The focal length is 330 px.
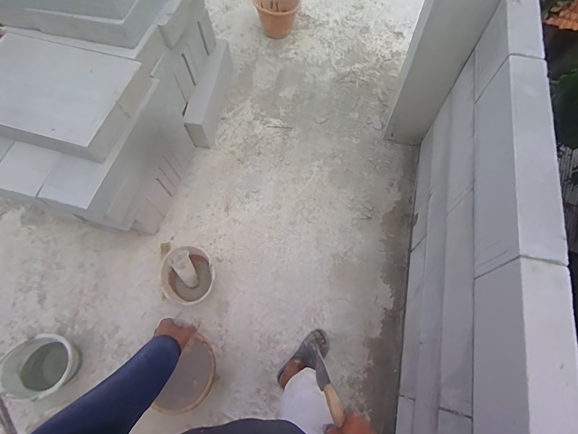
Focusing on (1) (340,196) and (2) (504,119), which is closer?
(2) (504,119)

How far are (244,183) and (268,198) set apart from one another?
0.165 metres

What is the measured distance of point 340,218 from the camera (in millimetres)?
1675

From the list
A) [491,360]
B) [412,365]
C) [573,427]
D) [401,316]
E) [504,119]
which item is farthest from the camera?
[401,316]

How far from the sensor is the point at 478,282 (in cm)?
84.4

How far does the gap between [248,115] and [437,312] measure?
1.487 m

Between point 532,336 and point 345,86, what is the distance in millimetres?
1768

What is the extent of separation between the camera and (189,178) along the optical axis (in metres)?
1.817

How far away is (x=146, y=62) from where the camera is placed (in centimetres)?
138.7

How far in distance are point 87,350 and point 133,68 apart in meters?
1.212

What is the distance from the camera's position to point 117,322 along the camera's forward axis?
1.555 meters

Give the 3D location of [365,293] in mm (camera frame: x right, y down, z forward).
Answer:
(357, 355, 1525)

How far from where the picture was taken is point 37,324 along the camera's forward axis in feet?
5.156

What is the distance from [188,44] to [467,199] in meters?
1.451

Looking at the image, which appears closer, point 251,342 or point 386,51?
point 251,342

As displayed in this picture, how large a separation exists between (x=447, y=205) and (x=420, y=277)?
0.325 m

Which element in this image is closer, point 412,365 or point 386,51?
point 412,365

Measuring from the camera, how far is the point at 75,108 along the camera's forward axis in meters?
1.221

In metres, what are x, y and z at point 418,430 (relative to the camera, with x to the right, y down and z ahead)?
(0.411, 0.675, 1.038)

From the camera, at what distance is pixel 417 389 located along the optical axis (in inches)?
43.85

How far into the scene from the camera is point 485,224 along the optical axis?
2.879 feet

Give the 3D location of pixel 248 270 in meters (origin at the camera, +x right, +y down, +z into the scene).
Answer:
(-0.190, 0.252, 1.589)

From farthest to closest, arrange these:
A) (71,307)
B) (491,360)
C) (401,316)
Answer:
(71,307) → (401,316) → (491,360)
